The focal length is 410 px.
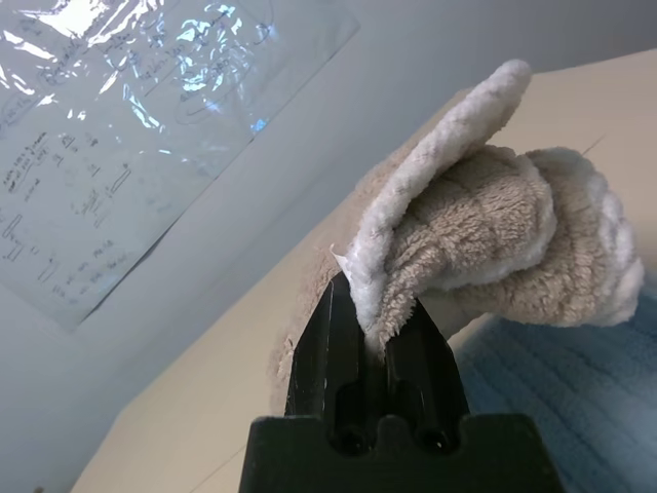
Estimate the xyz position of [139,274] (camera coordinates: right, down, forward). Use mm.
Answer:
(-539, 72, 1181)

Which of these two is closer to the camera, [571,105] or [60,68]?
[571,105]

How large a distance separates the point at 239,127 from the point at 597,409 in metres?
1.06

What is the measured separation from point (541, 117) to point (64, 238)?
1.17m

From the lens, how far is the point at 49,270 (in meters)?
1.13

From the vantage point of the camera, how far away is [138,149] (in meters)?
1.06

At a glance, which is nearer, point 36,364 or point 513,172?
point 513,172

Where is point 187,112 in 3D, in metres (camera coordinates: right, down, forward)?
(-0.355, -0.363, 1.052)

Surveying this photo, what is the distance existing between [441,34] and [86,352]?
4.620 feet

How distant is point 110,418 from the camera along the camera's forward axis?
4.372 ft

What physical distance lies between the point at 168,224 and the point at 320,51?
24.93 inches

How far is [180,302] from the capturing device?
1234mm

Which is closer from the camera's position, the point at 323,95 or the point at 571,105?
the point at 571,105

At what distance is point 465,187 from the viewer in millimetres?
102

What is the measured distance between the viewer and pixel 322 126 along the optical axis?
3.706ft

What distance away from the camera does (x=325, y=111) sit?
3.663 ft

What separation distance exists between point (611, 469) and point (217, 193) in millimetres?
1102

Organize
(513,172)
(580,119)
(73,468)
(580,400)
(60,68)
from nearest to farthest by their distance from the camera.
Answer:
(513,172) < (580,400) < (580,119) < (60,68) < (73,468)

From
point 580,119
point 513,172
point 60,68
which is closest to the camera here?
point 513,172

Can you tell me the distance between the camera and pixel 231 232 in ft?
3.90

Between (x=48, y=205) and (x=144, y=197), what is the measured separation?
0.809ft

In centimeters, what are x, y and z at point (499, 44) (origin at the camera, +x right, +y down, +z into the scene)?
(51.2, -59.5, 114.6)

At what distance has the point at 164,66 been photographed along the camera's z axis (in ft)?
3.29
